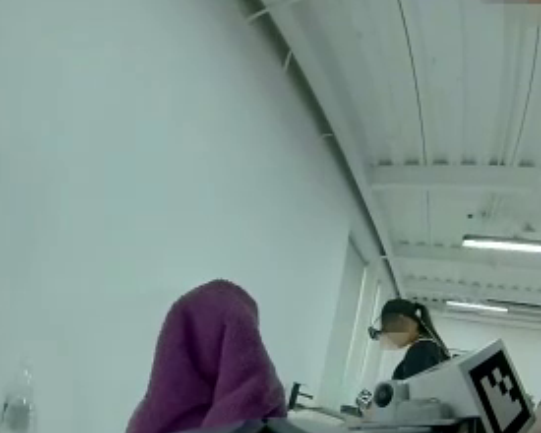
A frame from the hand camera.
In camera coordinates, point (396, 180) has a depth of 2.66 m.
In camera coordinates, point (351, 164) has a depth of 2.55 m.
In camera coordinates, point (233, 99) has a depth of 1.38 m.
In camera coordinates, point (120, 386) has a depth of 0.80 m.
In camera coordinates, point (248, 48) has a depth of 1.50 m.
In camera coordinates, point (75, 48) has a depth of 0.74 m.
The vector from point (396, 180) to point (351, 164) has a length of 0.48 m.
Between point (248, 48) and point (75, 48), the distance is 0.95 m.
